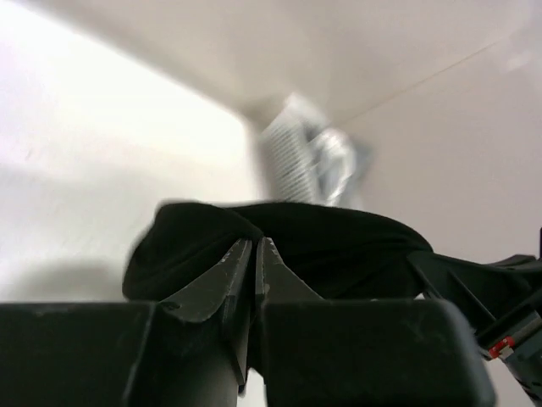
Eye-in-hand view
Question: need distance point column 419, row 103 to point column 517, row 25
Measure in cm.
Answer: It's about 22.0 centimeters.

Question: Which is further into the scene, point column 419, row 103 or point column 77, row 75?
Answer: Farther: point column 419, row 103

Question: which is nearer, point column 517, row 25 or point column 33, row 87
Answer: It looks like point column 33, row 87 is nearer.

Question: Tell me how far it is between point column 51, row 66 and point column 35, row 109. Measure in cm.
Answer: They're about 6.9 centimeters apart.

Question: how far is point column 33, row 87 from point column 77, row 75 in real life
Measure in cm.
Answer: About 6.2 centimeters.

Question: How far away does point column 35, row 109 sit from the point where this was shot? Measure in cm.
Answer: Estimated at 34.7 centimeters.

